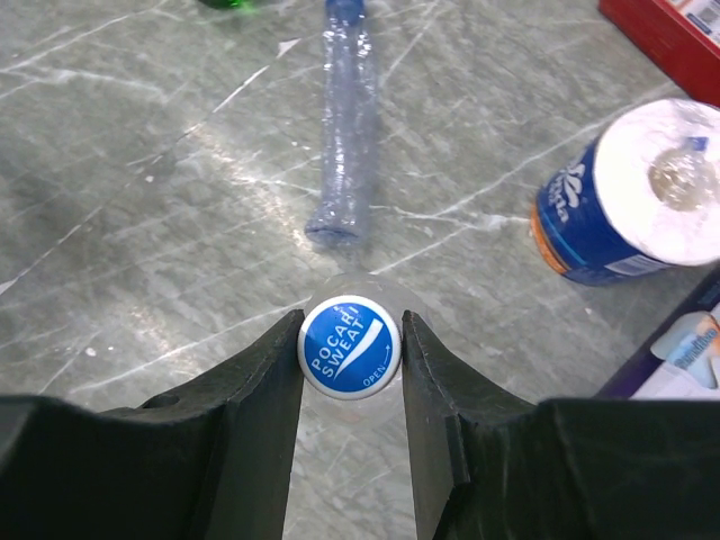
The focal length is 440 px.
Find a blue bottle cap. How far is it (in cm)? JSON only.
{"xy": [349, 340], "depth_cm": 12.5}
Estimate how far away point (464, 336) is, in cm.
34.4
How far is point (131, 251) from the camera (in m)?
0.349
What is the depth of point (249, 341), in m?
0.339
